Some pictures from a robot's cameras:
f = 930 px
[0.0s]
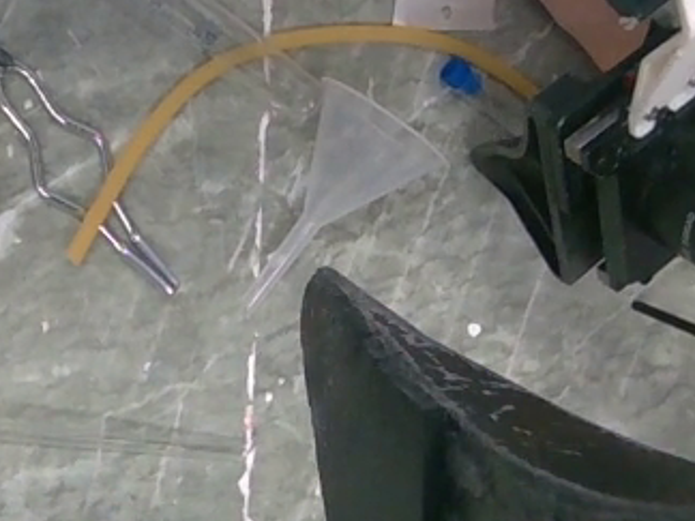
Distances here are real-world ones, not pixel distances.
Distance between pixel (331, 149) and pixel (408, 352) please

Around 309 mm, point to point.

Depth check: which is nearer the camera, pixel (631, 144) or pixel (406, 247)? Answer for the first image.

It looks like pixel (631, 144) is nearer.

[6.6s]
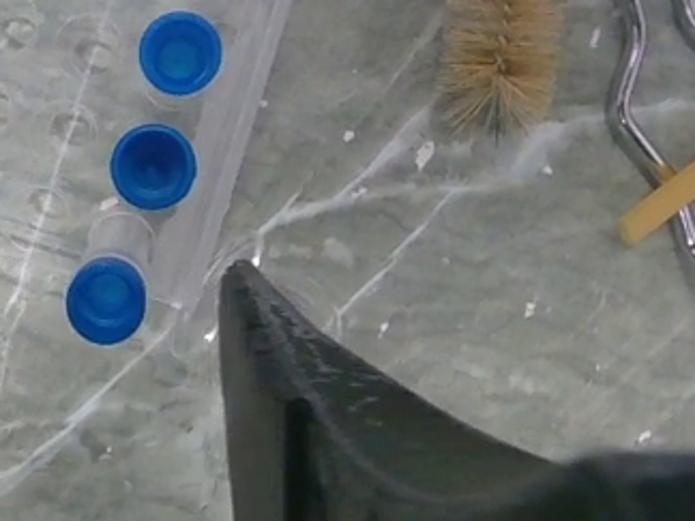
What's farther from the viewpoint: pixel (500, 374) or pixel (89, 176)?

Pixel (500, 374) is deeper.

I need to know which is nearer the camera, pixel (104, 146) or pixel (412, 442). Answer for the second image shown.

Pixel (412, 442), it seems.

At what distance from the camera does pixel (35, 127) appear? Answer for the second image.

Estimated at 215 mm.

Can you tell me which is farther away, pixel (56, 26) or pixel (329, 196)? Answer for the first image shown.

It would be pixel (329, 196).

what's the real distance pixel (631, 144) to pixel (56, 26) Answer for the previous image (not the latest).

I get 213 mm.

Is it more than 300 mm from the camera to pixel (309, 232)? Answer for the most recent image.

No

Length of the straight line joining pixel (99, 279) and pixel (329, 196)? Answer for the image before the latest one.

roughly 105 mm

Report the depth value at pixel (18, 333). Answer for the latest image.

Depth: 223 mm.

